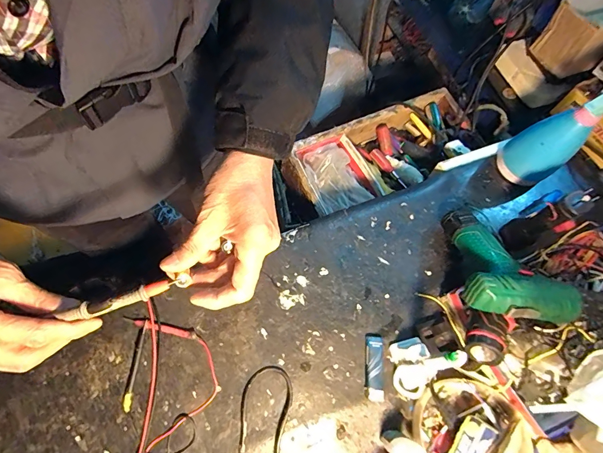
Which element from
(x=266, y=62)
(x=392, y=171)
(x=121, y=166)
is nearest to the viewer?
(x=266, y=62)

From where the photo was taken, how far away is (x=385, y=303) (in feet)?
1.783

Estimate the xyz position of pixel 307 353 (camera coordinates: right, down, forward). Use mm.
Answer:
(7, 180, 509)

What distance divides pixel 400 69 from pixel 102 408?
1.292m

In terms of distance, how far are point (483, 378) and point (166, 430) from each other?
0.422 meters

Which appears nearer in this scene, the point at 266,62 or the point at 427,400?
the point at 266,62

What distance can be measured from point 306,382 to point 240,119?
0.365 metres

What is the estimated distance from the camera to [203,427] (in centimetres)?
46.8

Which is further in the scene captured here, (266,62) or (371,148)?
(371,148)

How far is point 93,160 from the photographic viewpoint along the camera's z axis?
38.7cm

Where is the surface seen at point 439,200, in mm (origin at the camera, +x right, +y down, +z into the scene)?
(230, -44, 618)

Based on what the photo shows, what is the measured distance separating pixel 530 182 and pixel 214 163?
0.516 meters

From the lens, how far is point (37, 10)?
0.607ft

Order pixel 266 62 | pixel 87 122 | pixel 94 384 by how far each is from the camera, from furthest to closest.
pixel 94 384, pixel 87 122, pixel 266 62

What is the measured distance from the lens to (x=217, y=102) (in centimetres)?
34.9

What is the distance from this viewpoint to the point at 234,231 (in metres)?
0.302

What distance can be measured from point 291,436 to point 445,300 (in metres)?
0.290

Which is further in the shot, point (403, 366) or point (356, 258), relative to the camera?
point (356, 258)

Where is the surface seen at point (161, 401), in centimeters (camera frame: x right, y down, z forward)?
(-19.2, 23.8, 47.3)

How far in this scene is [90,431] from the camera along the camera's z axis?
17.87 inches

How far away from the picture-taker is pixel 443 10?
2.686ft

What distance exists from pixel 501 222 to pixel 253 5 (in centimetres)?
51.3

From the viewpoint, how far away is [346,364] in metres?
0.508
